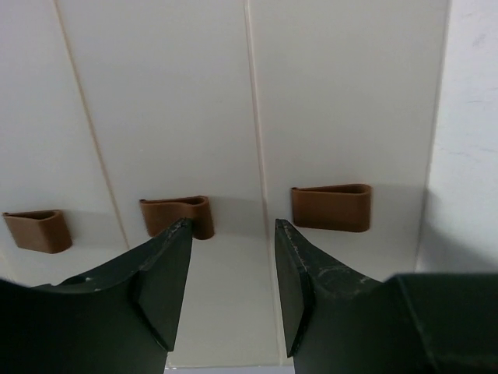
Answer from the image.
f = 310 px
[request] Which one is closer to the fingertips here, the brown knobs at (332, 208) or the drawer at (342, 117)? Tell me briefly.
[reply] Nearer: the brown knobs
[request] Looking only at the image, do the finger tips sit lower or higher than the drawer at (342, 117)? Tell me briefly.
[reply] The finger tips are lower in the image.
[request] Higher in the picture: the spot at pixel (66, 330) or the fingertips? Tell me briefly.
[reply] The fingertips are higher in the picture.
